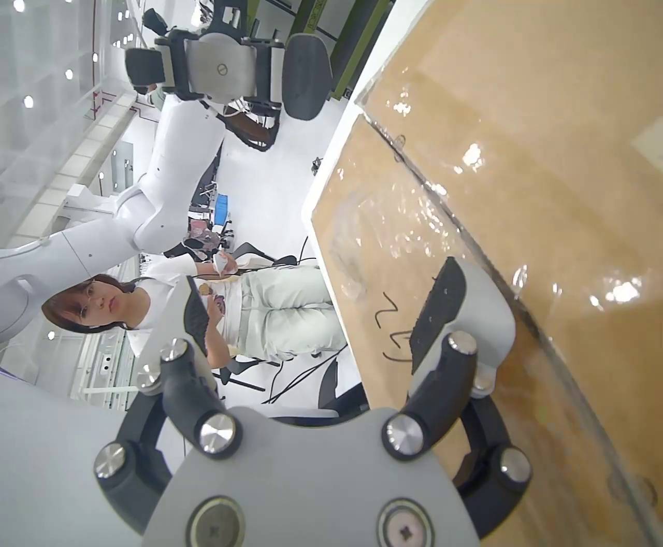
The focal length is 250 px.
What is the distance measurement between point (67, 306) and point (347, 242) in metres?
1.029

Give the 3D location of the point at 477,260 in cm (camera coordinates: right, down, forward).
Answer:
(6.7, -0.1, 10.4)

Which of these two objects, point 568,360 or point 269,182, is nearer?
point 568,360

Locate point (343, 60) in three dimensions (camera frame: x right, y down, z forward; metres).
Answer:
(0.127, -1.176, 1.372)

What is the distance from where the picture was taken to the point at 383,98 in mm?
165

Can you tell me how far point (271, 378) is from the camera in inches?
80.69

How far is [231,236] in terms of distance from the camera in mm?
4051

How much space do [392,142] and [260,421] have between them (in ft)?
0.530

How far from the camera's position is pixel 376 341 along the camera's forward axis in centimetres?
16.1

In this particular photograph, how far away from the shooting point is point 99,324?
2.681ft

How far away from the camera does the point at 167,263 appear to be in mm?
1000

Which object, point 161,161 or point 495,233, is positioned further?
point 161,161

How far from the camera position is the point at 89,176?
188.77 inches

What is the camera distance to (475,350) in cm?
6.8

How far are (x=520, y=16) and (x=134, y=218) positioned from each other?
0.500 metres

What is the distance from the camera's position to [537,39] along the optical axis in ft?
0.286

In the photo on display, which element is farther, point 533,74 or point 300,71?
point 300,71

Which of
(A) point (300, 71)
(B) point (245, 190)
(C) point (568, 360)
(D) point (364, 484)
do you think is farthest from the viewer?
(B) point (245, 190)

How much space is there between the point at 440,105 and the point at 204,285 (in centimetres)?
103.3

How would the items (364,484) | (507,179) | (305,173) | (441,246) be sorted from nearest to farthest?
(364,484)
(507,179)
(441,246)
(305,173)

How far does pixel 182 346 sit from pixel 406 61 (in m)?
0.197

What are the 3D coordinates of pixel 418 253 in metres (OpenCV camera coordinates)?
(0.053, -0.005, 0.134)

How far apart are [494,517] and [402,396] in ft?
0.295
